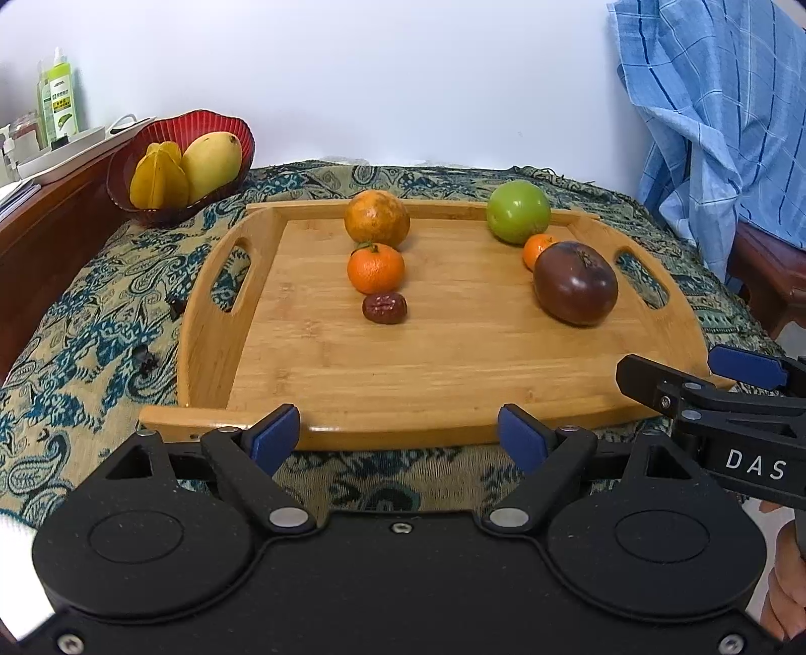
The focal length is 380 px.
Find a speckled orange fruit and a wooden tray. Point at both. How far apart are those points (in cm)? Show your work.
Speckled orange fruit: pixel (376, 217), depth ≈ 28.2 cm
Wooden tray: pixel (477, 344), depth ≈ 23.7 cm
Difference across the image ≈ 11.6 cm
Depth difference = 28.2 - 23.7 = 4.5 cm
Distance = √(difference across the image² + depth difference²) = √(11.6² + 4.5²) = 12.4 cm
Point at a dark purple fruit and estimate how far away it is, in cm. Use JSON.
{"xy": [575, 282], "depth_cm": 23.2}
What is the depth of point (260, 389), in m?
0.201
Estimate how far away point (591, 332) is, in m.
0.250
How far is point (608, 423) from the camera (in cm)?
18.9
